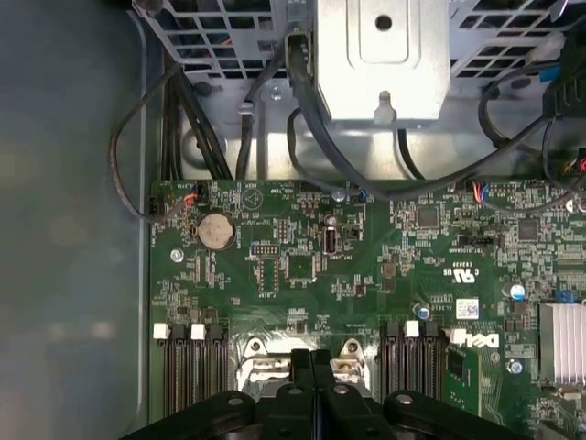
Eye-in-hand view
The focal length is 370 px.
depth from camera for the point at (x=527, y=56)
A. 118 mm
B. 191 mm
B

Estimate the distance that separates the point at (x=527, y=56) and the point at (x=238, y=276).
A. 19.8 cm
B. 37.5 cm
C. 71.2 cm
A

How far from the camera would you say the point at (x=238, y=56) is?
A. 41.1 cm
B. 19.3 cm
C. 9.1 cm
B

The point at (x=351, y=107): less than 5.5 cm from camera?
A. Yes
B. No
B

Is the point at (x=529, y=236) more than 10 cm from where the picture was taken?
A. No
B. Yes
B

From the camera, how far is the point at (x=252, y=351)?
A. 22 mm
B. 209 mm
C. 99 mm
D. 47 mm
B

